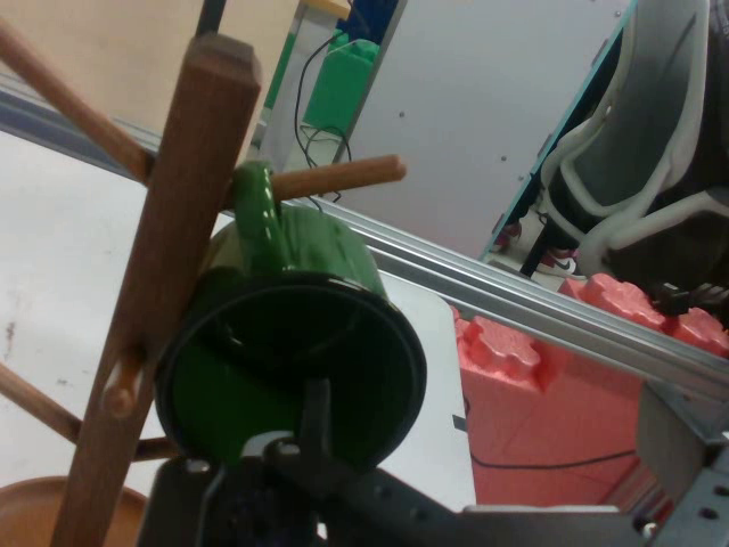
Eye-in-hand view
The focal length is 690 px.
### Depth of the spot at [152, 465] from the viewer, in meters? A rough figure will do.
0.46m

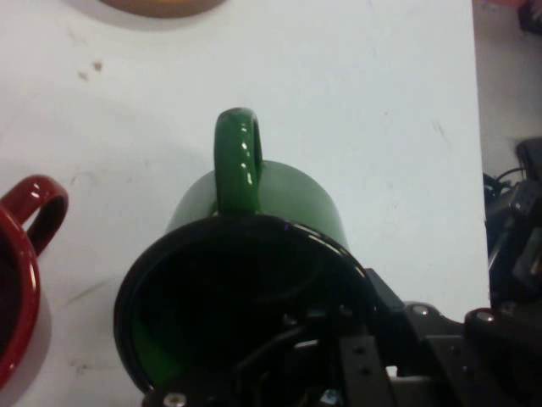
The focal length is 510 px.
### Depth of the spot at [469, 183] from the viewer, in meters? A rough figure will do.
0.36m

